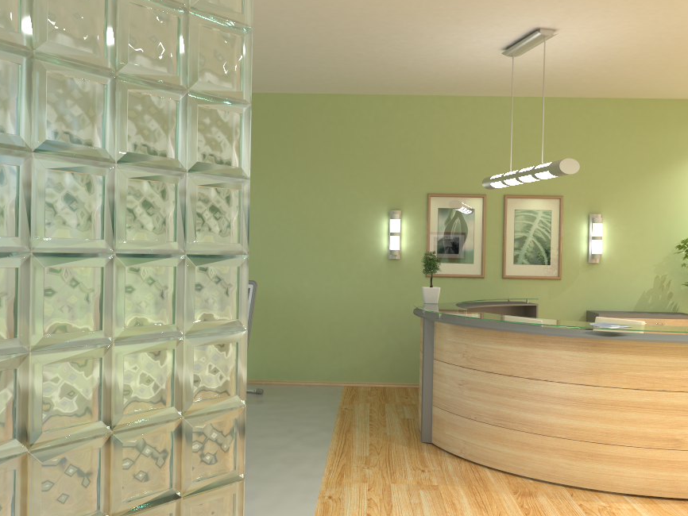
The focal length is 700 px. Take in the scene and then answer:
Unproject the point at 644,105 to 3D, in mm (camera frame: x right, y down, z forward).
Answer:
(3559, -1800, 8285)

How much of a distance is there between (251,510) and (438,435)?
1970 mm

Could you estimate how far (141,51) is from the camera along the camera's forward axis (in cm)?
163

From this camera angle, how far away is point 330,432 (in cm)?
628

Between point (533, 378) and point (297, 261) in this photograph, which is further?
point (297, 261)

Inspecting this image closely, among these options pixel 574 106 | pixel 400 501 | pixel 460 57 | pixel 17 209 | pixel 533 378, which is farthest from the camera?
pixel 574 106

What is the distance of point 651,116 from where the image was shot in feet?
27.2

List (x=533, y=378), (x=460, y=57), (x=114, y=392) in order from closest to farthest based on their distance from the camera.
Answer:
1. (x=114, y=392)
2. (x=533, y=378)
3. (x=460, y=57)

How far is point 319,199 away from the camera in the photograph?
8.45 meters

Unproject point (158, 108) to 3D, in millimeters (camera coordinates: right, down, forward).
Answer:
(-437, -353, 1669)

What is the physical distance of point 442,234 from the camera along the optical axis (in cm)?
839

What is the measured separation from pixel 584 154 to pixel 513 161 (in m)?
0.84

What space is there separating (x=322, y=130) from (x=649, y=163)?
389cm

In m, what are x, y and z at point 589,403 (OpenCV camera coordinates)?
(1.68, 1.00, 4.80)

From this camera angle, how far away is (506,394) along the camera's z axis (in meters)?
5.16

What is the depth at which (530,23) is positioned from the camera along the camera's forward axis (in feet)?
18.7

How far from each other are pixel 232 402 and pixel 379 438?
4.45 m

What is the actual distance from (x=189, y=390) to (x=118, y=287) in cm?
33

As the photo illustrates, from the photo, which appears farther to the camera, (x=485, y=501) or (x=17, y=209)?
(x=485, y=501)

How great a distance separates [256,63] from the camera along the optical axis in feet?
23.4

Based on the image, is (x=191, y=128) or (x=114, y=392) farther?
(x=191, y=128)

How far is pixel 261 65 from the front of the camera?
7.22 meters

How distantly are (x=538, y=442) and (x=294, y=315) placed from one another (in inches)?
160
